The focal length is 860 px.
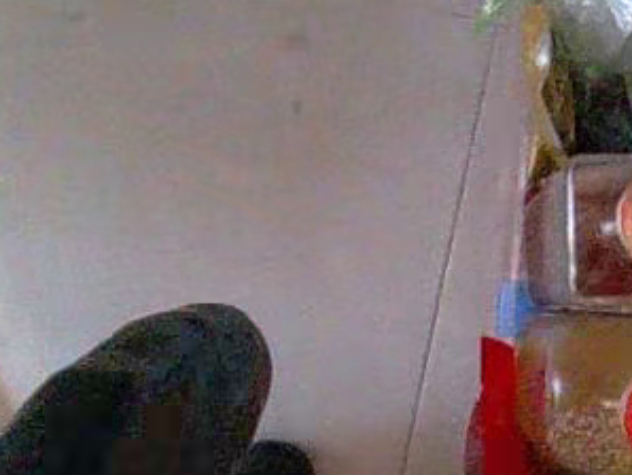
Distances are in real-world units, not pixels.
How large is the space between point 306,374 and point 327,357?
2.0 cm

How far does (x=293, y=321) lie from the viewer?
0.657 m

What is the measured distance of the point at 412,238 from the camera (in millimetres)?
656

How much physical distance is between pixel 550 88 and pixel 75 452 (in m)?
0.400

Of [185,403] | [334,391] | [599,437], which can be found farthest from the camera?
[334,391]

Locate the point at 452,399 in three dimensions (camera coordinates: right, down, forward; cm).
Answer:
(10.6, 12.6, 65.4)

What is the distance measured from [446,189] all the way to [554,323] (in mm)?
304

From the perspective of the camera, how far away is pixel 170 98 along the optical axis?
66.5 cm

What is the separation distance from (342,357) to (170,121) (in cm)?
21.7

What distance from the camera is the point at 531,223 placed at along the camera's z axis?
1.249 feet

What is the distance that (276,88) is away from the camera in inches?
26.02

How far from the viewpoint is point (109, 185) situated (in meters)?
0.666

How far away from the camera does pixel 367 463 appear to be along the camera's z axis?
649mm

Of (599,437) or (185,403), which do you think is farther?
(599,437)

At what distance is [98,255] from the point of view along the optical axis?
0.664 m

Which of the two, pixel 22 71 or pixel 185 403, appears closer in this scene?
pixel 185 403

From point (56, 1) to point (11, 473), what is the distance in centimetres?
65.2

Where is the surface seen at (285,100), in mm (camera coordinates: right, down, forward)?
(-21, -102, 661)

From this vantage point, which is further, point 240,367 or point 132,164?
point 132,164

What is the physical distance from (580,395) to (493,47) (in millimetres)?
373

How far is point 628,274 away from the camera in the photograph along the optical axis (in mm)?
342

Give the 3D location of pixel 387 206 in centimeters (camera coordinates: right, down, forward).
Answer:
(5.6, -2.3, 65.8)

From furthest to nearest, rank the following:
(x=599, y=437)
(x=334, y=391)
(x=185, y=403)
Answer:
(x=334, y=391), (x=599, y=437), (x=185, y=403)
